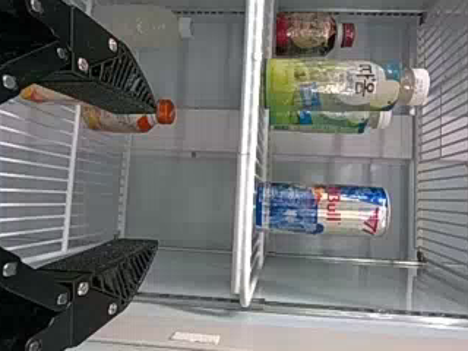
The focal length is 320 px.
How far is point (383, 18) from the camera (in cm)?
60.1
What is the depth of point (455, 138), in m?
0.541
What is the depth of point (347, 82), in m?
0.330
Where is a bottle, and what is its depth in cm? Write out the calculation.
Pixel: (309, 84)
Endpoints: (266, 84), (429, 84)
Apparent span = 429 − 266 = 163 px
True span ≈ 17.2 cm
Depth = focal length × true span ÷ apparent span = 320 × 17.2 ÷ 163 = 33.8 cm
